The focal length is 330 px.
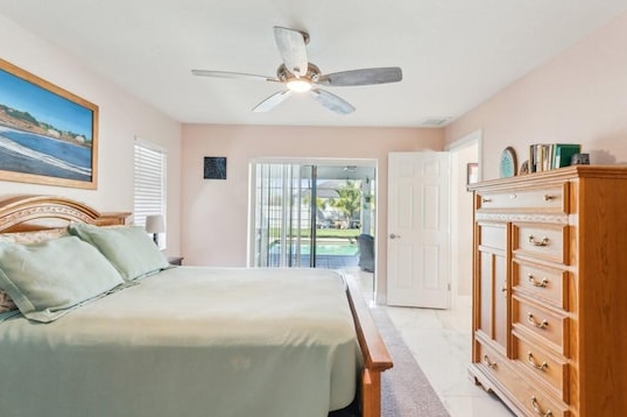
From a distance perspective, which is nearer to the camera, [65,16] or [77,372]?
[77,372]

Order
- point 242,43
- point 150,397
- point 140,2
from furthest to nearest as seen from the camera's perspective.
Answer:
point 242,43, point 140,2, point 150,397

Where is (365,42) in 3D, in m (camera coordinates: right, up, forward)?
(0.36, 1.14, 2.22)

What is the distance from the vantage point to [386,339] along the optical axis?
335cm

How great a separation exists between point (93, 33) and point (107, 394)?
2.18 m

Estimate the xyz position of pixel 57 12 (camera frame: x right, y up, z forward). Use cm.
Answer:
(-152, 117, 196)

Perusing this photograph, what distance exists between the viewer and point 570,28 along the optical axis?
6.53 ft

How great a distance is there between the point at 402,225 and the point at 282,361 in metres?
3.34

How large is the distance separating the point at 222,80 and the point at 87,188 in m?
1.45

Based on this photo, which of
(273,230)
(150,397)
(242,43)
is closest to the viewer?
(150,397)

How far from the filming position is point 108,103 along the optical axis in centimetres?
305

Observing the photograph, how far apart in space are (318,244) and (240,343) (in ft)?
15.3

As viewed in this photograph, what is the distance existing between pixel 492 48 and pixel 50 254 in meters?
3.02

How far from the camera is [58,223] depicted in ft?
7.86

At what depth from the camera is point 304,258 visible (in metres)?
5.54

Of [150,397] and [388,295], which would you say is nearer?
[150,397]

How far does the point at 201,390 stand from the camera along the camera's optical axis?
4.74ft

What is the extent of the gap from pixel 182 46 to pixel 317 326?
6.91 feet

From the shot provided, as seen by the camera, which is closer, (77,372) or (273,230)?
(77,372)

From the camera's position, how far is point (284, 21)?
1965mm

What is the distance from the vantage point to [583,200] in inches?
59.7

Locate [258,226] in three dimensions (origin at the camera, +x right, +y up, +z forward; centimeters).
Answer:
(-82, -26, 491)

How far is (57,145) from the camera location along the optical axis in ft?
8.00
